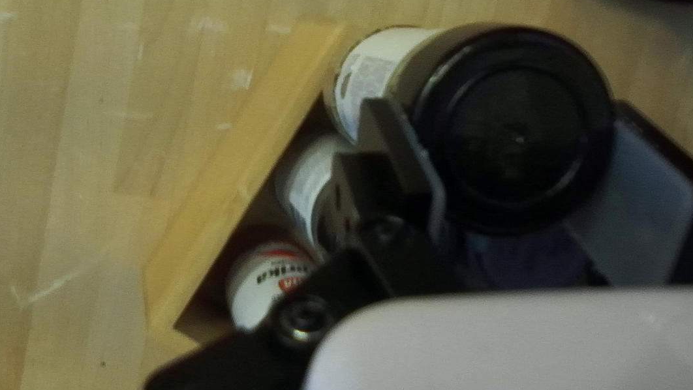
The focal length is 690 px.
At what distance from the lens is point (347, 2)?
1.054ft

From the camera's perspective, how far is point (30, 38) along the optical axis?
27.7 cm

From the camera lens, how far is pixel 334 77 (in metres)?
0.250

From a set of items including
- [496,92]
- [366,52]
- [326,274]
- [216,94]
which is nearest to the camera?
[326,274]

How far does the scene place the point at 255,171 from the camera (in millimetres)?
263

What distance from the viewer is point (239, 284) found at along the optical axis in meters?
0.300

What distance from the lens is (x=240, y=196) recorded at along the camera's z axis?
0.263 metres

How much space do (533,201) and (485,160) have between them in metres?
0.014

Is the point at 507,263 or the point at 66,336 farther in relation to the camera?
the point at 66,336

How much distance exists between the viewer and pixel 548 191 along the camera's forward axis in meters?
0.157

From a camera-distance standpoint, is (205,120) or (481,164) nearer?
(481,164)

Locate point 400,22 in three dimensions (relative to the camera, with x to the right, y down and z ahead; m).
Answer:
(0.025, -0.083, 0.333)

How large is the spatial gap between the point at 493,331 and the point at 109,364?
0.282 meters

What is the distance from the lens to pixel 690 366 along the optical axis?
0.289 feet

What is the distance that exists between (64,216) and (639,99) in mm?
299

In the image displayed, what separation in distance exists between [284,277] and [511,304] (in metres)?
0.196

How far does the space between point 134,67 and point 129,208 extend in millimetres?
67

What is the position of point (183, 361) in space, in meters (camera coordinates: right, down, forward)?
(-0.026, 0.026, 0.108)

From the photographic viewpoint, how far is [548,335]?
93mm

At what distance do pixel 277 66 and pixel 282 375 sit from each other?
21.9 centimetres

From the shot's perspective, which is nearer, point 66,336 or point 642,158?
point 642,158

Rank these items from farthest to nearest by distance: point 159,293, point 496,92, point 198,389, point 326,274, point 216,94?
point 216,94
point 159,293
point 496,92
point 326,274
point 198,389

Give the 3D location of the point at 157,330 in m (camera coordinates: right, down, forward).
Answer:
(-0.075, 0.054, 0.267)
